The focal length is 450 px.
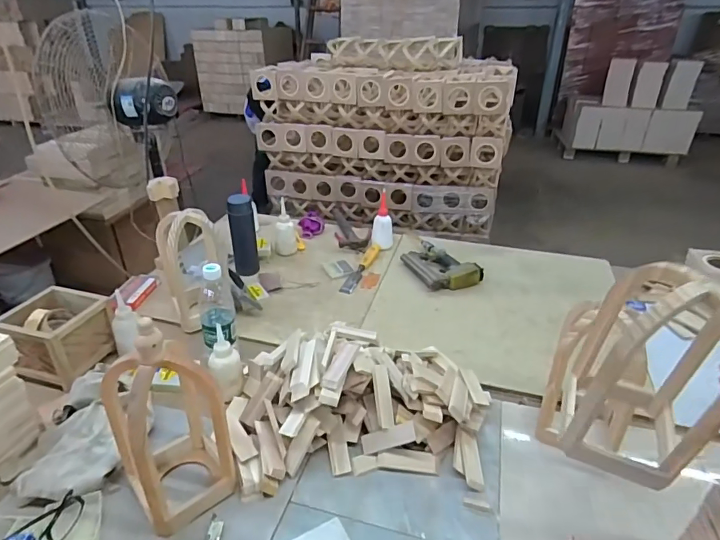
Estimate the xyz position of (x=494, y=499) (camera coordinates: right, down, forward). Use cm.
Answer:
(20.2, 34.6, 68.5)

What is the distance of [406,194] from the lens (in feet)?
7.07

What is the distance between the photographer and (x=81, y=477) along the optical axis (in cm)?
66.1

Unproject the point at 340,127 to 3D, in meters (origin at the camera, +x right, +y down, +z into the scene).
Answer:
(-0.089, -0.658, 2.099)

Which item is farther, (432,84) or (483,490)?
(432,84)

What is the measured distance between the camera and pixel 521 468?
726mm

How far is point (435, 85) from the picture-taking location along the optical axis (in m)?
1.91

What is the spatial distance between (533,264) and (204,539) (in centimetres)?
111.4

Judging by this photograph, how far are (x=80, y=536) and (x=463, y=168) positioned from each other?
1.86 m

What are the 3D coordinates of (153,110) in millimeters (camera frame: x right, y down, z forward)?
(-656, -508, 1447)

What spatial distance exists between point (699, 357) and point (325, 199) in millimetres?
1906

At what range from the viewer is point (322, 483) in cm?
70.3

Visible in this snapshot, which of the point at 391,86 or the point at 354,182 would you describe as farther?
the point at 354,182

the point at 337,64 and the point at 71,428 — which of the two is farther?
the point at 337,64

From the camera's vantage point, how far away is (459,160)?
80.28 inches

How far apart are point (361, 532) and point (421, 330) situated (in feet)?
1.58

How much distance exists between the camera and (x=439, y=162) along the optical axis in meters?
2.05

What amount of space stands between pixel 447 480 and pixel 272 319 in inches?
20.70

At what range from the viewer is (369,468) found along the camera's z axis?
72.6 centimetres

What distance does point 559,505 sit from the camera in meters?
0.70

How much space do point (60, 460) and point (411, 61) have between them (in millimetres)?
2007

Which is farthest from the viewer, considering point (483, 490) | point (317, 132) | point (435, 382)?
point (317, 132)

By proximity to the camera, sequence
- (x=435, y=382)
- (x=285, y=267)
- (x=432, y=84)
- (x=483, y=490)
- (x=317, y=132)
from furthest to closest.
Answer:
(x=317, y=132)
(x=432, y=84)
(x=285, y=267)
(x=435, y=382)
(x=483, y=490)
